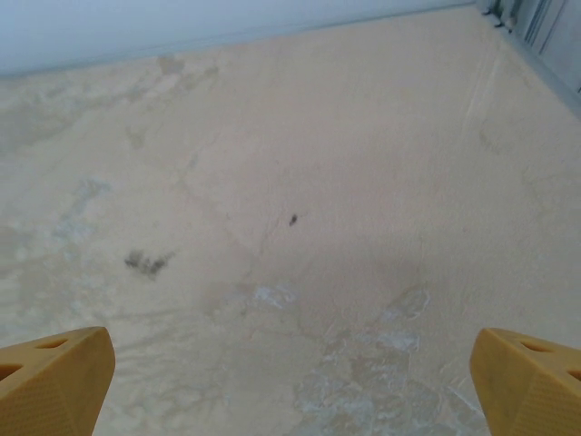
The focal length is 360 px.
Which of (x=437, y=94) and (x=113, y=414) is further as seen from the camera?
(x=437, y=94)

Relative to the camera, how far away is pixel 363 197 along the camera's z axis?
0.243 metres

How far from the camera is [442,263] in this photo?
207 millimetres

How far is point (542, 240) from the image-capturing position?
0.685 feet

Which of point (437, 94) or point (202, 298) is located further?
point (437, 94)

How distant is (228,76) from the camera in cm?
35.2

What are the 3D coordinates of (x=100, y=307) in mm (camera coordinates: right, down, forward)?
(-114, 56, 216)

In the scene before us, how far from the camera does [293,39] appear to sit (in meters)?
0.382

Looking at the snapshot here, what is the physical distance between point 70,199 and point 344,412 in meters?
0.246

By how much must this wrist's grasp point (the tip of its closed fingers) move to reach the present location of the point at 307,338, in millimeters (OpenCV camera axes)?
(9, 31, 97)

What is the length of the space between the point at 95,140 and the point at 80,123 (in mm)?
37

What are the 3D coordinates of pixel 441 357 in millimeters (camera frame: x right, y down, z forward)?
(76, 71, 177)

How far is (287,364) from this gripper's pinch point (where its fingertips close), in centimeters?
10.0

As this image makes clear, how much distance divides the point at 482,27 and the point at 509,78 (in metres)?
0.088

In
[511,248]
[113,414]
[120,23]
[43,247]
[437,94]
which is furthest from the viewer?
[120,23]

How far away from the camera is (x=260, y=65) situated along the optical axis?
35.7 cm

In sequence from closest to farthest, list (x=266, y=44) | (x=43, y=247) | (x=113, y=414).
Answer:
(x=113, y=414)
(x=43, y=247)
(x=266, y=44)

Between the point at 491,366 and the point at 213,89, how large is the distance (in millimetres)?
324

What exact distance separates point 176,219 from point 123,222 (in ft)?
0.131

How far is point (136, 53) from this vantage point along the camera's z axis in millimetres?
405

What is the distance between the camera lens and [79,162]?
0.300 meters

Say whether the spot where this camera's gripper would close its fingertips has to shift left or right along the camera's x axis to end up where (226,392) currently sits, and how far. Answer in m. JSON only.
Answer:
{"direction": "left", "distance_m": 0.032}

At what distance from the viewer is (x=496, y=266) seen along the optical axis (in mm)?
202

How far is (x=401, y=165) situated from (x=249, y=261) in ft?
0.420

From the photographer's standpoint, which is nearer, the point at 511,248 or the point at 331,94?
the point at 511,248

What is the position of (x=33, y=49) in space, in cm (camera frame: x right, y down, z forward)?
(-34.0, -22.2, 47.3)

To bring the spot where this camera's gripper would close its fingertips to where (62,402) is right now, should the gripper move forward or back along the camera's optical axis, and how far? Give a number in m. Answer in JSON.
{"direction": "back", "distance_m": 0.017}
